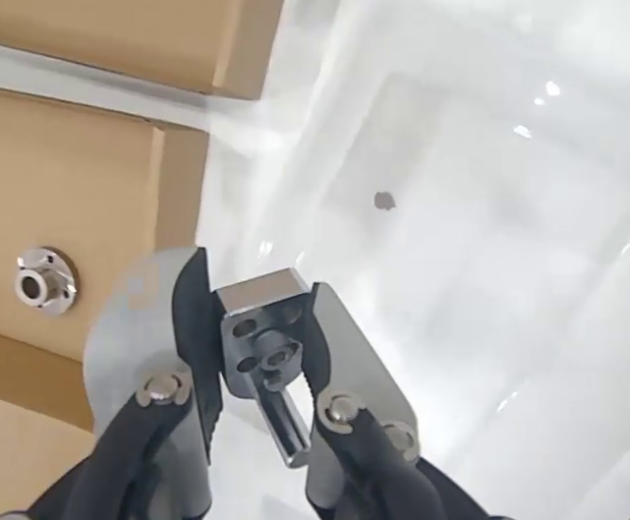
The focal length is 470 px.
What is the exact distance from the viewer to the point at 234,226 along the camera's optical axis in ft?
1.04

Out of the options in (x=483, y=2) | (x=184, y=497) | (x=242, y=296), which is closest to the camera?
(x=184, y=497)

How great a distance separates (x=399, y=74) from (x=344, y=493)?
0.26 m

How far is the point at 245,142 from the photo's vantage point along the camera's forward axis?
0.31 m

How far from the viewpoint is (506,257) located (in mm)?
304

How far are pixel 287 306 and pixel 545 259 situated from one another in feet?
0.73

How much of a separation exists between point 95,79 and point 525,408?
1.169 feet

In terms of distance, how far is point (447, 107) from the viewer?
0.953 ft

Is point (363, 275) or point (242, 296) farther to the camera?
point (363, 275)

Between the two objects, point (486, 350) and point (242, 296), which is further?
point (486, 350)

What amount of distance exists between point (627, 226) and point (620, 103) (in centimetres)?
6.7

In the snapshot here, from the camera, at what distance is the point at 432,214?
0.30 metres

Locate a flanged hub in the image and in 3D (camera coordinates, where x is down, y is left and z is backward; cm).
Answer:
(47, 276), at (1.1, 19.8, -32.3)

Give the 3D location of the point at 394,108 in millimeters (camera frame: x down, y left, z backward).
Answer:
(-88, -45, -294)

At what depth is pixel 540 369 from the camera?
1.035 feet

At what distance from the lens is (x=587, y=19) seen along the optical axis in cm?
27.3

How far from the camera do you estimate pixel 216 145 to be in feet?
1.03

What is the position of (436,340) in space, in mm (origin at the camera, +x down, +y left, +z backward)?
(53, -78, -320)
